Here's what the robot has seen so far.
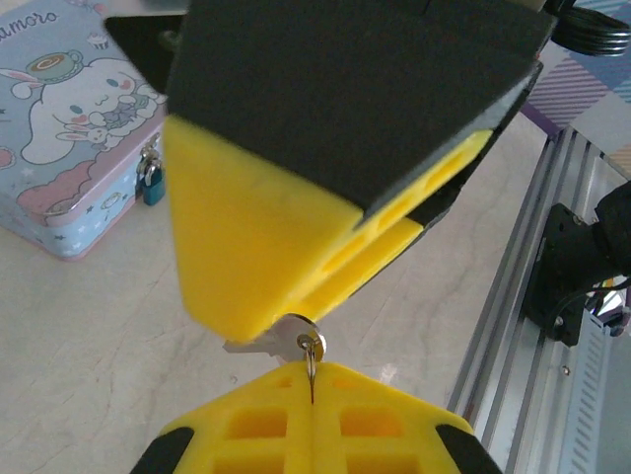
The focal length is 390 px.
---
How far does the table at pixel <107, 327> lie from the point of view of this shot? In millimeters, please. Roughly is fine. 270
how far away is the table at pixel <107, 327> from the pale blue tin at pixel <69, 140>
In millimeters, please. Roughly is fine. 128
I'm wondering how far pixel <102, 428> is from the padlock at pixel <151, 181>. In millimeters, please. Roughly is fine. 174
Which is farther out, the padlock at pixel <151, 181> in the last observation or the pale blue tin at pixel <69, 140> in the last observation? padlock
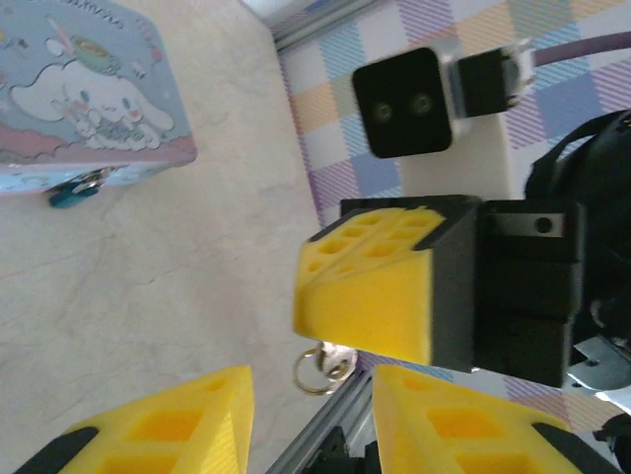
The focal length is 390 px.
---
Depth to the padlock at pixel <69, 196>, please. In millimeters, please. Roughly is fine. 282
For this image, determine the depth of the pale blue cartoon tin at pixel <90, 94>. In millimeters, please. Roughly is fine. 256
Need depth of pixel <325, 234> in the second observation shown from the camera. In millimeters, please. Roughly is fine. 144
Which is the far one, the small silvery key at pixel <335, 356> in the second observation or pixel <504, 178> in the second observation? pixel <504, 178> in the second observation
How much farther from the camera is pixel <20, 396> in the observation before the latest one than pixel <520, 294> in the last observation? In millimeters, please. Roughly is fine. 93
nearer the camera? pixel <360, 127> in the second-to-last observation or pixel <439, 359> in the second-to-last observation pixel <360, 127> in the second-to-last observation
